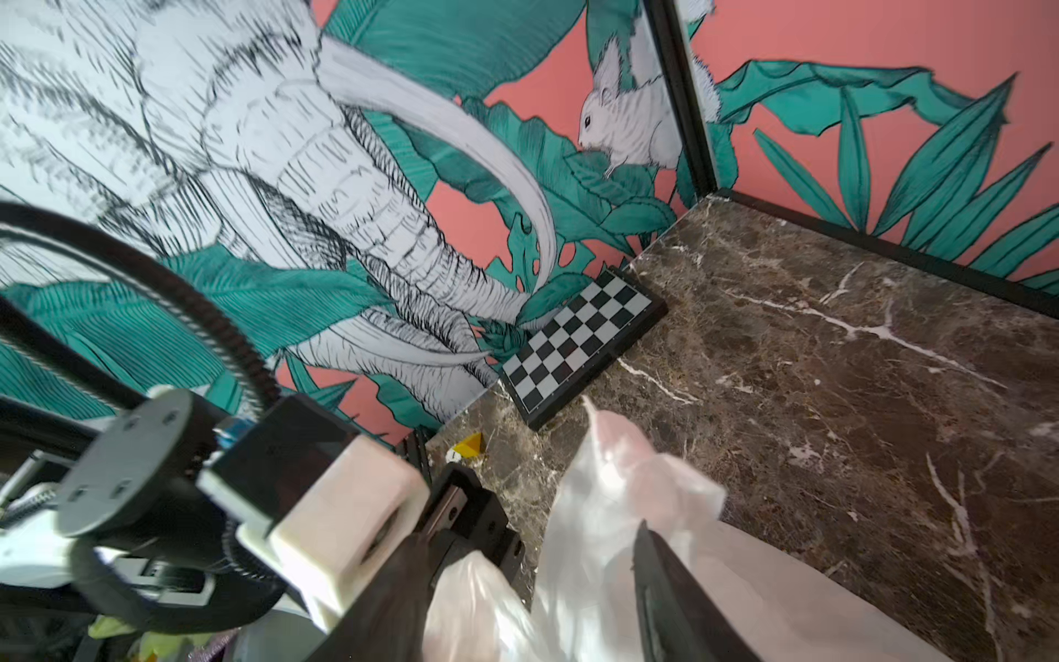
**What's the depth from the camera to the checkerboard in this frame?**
The depth is 60.9 cm.

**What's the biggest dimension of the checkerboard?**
About 27.5 cm, I think.

